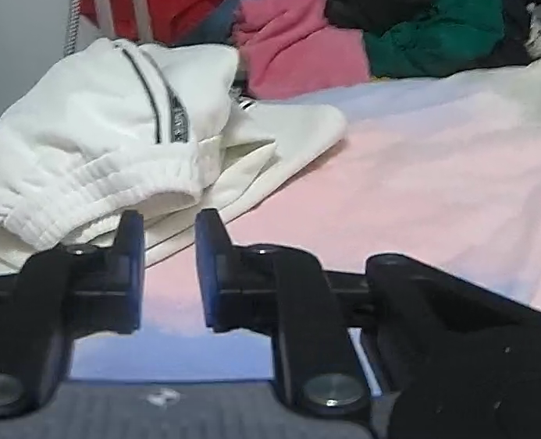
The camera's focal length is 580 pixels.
(1) Tell me how far into the scene the bedspread @ (507, 164) sits, measured from the camera. (Unit: m)
Solution: about 0.516 m
(2) Camera-wise, point (506, 19) or point (317, 151), which is closer?
Solution: point (317, 151)
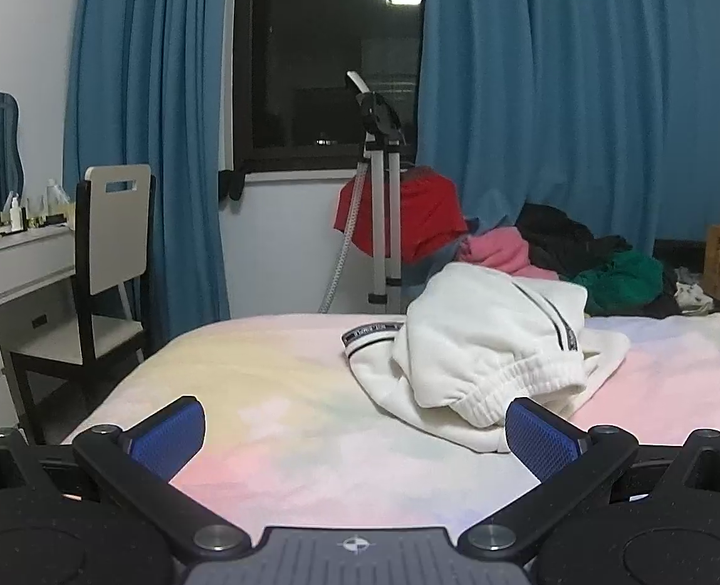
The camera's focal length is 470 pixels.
(3) Tell me how far into the scene the pastel bedspread @ (289, 416) sits, measured from the camera. (Unit: m)
Solution: about 0.514 m
(4) Camera-wise, the garment steamer stand @ (381, 191) or the crumpled white garment @ (484, 354), which is closer?
Solution: the crumpled white garment
